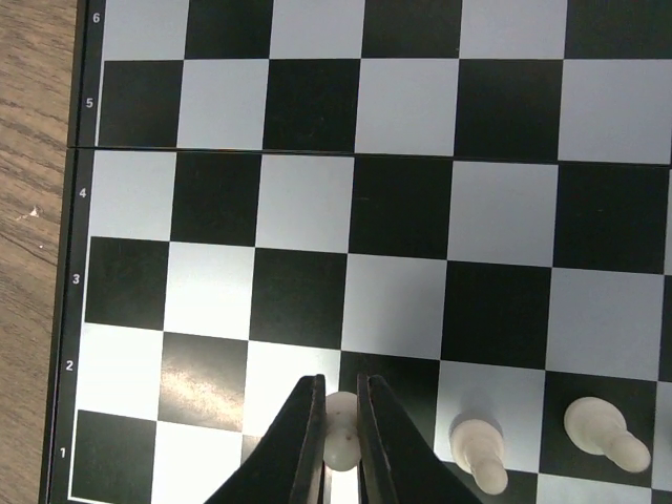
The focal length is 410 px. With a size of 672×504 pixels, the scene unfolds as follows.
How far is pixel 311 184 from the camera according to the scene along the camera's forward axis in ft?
0.448

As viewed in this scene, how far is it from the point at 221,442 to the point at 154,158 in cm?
10.2

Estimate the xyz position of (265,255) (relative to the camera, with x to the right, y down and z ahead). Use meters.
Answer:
(-0.023, 0.001, 0.138)

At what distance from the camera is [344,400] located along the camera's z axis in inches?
3.99

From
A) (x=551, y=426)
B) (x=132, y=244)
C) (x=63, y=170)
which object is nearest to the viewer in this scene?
(x=551, y=426)

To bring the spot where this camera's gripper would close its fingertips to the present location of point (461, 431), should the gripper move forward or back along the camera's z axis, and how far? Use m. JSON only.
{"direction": "forward", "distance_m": 0.030}

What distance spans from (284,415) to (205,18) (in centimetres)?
13.8

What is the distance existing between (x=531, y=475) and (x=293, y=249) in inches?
4.03

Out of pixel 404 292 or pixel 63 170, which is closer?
pixel 404 292

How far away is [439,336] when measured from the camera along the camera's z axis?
12.9 centimetres

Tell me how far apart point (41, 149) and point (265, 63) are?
0.106 metres

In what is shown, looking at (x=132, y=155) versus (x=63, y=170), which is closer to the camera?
(x=132, y=155)

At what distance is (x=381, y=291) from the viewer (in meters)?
0.132

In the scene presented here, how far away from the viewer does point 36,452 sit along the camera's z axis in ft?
0.547

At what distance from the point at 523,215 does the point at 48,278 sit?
0.183 metres

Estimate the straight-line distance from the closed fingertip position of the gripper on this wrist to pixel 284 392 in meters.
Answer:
0.047

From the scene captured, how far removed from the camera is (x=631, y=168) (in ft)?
0.402

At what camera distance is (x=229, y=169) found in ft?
0.463

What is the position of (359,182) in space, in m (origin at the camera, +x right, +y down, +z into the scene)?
(0.008, -0.023, 0.134)

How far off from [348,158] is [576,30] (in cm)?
8.1

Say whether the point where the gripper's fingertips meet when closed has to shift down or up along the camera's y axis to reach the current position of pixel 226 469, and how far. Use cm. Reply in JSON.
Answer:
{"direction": "down", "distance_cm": 4.0}

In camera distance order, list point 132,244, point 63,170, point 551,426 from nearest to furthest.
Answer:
point 551,426 → point 132,244 → point 63,170

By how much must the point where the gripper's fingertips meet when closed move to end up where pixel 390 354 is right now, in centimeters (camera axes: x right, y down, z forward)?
(1.6, -0.2, 3.6)

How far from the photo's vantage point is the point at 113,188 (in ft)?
0.484

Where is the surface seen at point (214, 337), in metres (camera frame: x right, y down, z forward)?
(-0.041, 0.029, 0.140)

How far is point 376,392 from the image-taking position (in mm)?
82
